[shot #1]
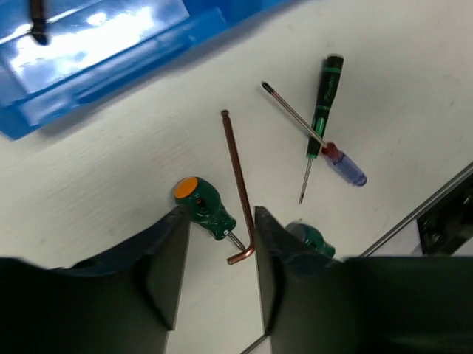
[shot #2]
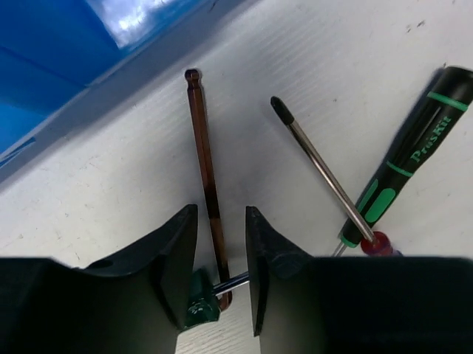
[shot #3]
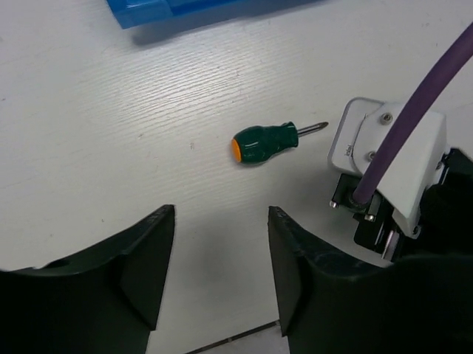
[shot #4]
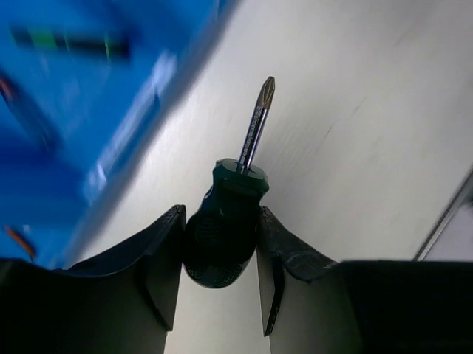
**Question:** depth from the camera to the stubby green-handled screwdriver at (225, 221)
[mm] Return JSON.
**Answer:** {"answer_mm": 135}

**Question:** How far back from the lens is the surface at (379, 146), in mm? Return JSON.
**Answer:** {"answer_mm": 303}

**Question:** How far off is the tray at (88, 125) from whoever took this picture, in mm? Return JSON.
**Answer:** {"answer_mm": 273}

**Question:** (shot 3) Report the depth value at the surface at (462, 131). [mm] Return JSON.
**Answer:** {"answer_mm": 303}

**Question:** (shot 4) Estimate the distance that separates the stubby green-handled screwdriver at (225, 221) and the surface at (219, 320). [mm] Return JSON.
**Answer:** {"answer_mm": 216}

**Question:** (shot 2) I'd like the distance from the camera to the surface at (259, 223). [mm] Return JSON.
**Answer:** {"answer_mm": 114}

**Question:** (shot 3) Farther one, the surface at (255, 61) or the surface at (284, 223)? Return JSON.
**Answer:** {"answer": "surface at (255, 61)"}

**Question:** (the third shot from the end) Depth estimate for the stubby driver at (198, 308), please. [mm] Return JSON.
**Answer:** {"answer_mm": 158}

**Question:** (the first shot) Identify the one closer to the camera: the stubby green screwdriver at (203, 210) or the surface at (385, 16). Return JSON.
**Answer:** {"answer": "stubby green screwdriver at (203, 210)"}

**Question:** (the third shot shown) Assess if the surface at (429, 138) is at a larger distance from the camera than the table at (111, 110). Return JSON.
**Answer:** {"answer": false}

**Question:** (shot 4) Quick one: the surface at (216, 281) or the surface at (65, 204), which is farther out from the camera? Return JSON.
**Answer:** {"answer": "surface at (65, 204)"}

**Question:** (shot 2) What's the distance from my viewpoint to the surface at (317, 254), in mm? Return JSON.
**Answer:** {"answer_mm": 173}

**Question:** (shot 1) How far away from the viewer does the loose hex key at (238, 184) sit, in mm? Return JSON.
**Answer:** {"answer_mm": 270}

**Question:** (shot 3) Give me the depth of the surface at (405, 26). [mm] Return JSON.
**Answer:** {"answer_mm": 285}

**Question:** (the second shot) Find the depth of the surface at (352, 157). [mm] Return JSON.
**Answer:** {"answer_mm": 146}

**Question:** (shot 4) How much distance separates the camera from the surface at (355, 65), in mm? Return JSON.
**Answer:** {"answer_mm": 292}

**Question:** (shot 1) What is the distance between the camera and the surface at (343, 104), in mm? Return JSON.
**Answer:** {"answer_mm": 300}

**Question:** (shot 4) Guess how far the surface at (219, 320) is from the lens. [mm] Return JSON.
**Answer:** {"answer_mm": 306}

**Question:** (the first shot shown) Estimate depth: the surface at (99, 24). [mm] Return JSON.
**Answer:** {"answer_mm": 197}

